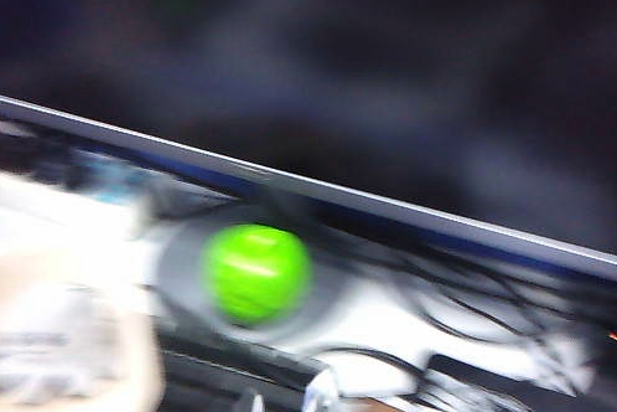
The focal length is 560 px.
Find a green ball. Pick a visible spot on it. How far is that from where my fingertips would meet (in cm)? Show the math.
Where the fingertips would meet: pixel (282, 394), depth ≈ 9.6 cm
Green ball: pixel (257, 272), depth ≈ 44.5 cm
Forward = object depth - fingertip depth = 44.5 - 9.6 = 34.9 cm
Right of the fingertips ≈ -5.3 cm
Down from the fingertips ≈ 4.0 cm
Total distance = sqrt(forward^2 + right^2 + down^2) = sqrt(34.9^2 + (-5.3)^2 + 4.0^2) = 35.5 cm
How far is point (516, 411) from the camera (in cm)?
45.1
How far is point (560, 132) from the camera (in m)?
0.377
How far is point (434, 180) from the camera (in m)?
0.420
